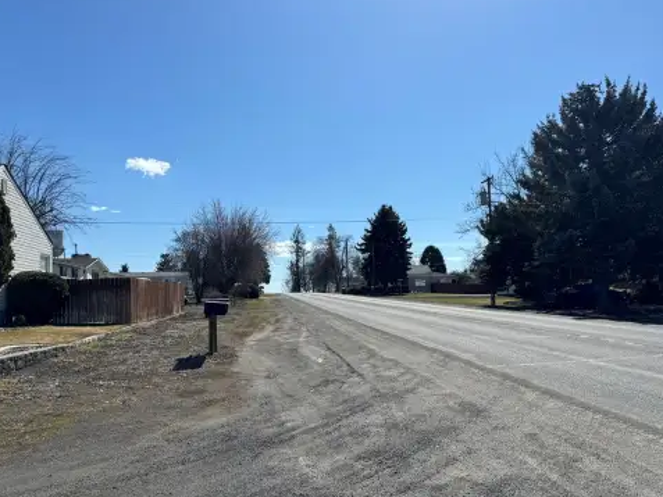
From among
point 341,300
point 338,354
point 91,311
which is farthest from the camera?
point 341,300

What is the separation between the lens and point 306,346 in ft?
55.5

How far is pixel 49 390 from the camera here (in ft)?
33.8

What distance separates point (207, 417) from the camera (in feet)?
26.1

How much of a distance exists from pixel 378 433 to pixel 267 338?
525 inches

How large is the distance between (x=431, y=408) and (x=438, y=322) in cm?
1759

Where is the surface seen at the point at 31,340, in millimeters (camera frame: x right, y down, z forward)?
(-7838, 2430, 16959)

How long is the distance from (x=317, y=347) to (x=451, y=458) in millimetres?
11033

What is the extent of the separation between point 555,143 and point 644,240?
7833 millimetres

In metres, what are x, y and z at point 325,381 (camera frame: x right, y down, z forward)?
(-0.09, 2.21, 10.60)

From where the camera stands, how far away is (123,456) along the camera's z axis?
20.4 ft

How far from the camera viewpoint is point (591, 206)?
115 feet

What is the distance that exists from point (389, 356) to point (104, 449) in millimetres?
8295

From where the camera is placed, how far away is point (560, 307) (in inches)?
1558

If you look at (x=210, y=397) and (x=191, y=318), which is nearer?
(x=210, y=397)

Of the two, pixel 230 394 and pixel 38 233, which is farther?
pixel 38 233

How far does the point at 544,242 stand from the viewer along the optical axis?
124 feet

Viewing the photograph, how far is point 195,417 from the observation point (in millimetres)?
8001

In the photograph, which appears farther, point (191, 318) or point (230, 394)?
point (191, 318)

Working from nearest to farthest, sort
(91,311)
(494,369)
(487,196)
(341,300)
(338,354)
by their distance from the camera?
(494,369) → (338,354) → (91,311) → (487,196) → (341,300)

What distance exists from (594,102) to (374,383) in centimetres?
3218

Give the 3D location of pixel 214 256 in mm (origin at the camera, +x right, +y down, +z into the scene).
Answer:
(-10380, 725, 57635)

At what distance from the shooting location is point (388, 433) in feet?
21.8
